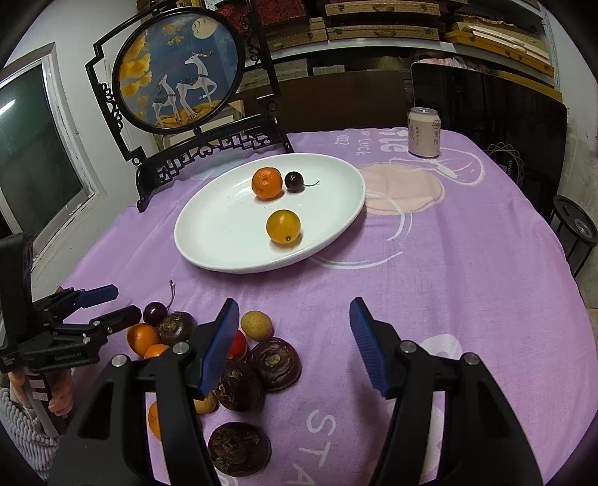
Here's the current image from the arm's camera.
deeper of the drink can at <424, 132> and point <215, 279>	the drink can at <424, 132>
the black stand at <179, 71> z-depth	33.7 cm
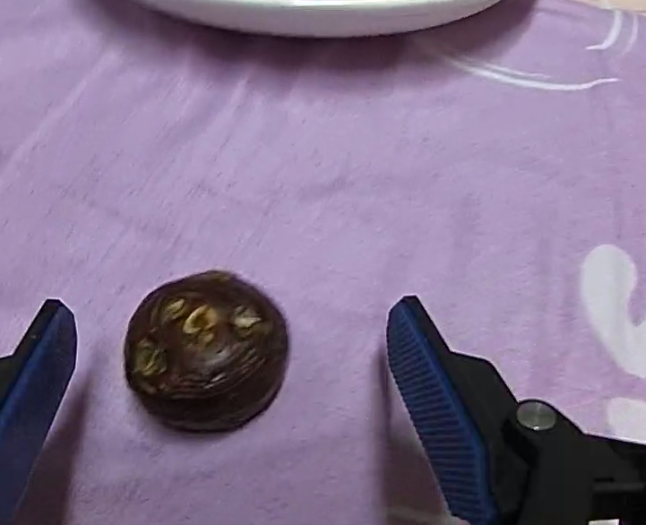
the dark brown fruit at <206, 348> z-depth	12.2 cm
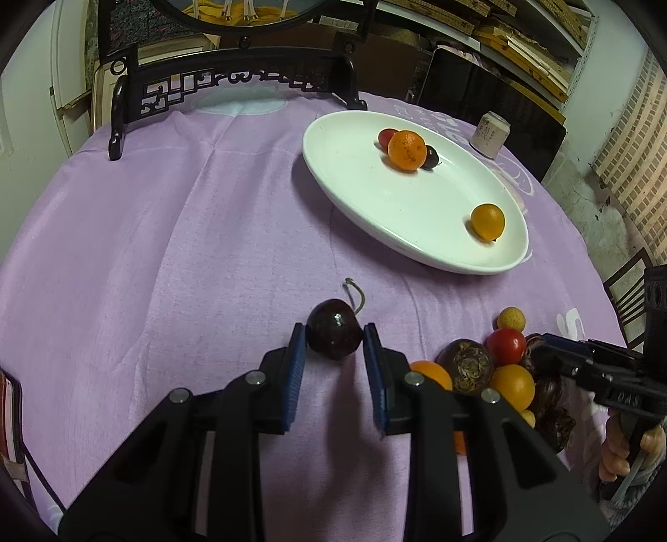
the yellow-orange fruit at <488, 222> z-depth	21.0 cm
